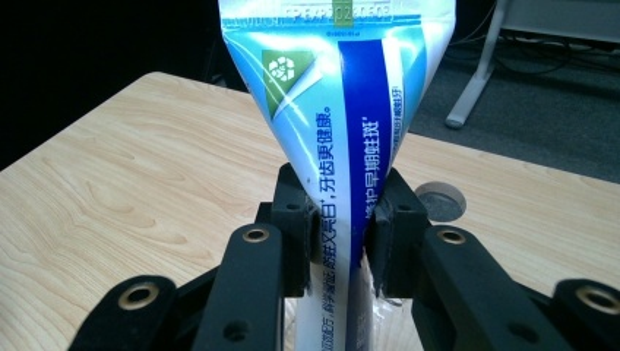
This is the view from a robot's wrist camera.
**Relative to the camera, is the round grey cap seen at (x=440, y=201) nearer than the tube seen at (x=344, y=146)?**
no

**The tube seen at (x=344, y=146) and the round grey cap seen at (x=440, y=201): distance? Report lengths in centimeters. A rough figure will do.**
27 cm

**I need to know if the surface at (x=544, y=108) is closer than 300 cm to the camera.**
yes

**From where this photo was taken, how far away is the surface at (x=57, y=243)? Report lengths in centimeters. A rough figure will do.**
35 cm

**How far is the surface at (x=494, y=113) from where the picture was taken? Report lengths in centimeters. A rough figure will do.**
128 cm

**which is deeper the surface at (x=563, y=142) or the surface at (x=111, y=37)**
the surface at (x=563, y=142)

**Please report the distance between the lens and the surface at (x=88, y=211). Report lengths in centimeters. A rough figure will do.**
37 cm

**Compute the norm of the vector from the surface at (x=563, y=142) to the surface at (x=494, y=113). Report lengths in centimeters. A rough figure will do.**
26 cm

